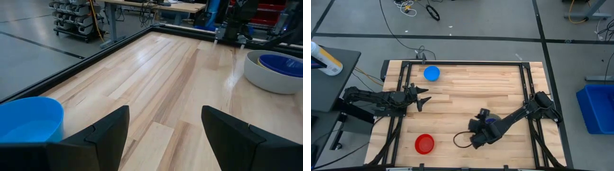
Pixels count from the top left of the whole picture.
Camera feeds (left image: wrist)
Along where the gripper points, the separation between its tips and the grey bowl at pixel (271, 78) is 24.9 cm.
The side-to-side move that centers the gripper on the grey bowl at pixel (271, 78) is 27.1 cm to the right.
